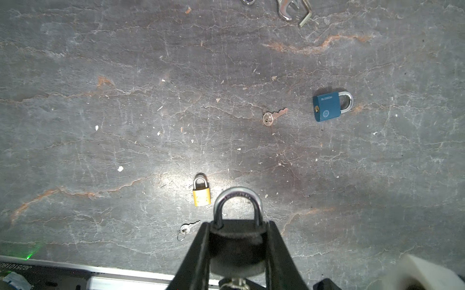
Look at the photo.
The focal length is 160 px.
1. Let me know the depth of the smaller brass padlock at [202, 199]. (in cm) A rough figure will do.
About 24 centimeters.
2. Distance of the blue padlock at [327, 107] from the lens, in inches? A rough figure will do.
About 10 inches.
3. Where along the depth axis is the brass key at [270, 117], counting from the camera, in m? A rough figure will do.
About 0.25 meters.
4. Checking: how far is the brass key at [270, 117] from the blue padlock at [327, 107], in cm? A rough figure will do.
About 9 centimeters.
